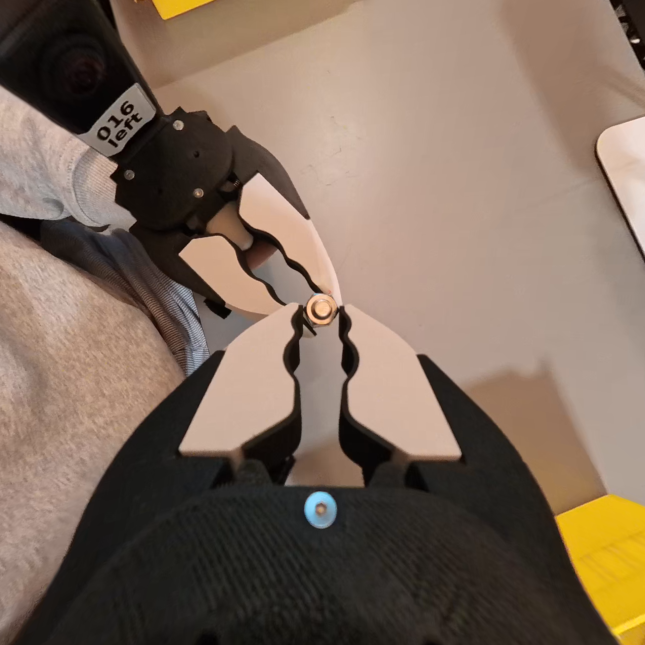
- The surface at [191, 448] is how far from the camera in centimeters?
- About 6.4 centimeters
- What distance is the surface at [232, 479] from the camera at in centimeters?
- About 6.4 centimeters
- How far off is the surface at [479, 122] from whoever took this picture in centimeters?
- About 31.3 centimeters
